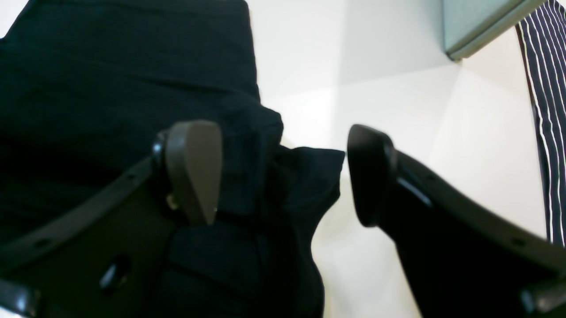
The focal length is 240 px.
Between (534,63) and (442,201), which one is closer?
(442,201)

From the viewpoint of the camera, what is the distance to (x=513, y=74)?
30.9 centimetres

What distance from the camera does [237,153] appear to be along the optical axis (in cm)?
18.5

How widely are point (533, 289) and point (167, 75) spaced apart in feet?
0.73

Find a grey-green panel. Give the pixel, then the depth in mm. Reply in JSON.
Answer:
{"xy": [482, 24], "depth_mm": 241}

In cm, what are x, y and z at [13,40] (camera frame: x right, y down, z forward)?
(-19.5, -8.6, 17.0)

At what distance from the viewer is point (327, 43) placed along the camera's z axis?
244mm

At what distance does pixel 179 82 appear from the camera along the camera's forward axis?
193mm

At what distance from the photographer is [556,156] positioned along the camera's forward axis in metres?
0.29

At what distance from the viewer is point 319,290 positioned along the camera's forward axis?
175mm

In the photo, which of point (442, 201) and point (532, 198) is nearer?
point (442, 201)

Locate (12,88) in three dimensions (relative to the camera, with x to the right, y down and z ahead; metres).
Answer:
(-0.185, -0.048, 0.161)

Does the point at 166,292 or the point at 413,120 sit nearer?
the point at 166,292

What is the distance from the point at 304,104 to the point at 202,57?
9.6 centimetres

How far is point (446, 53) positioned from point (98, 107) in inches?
14.02

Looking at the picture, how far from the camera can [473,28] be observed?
0.25 m

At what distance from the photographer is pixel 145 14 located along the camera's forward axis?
20.3 cm

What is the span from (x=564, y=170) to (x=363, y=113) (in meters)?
0.27
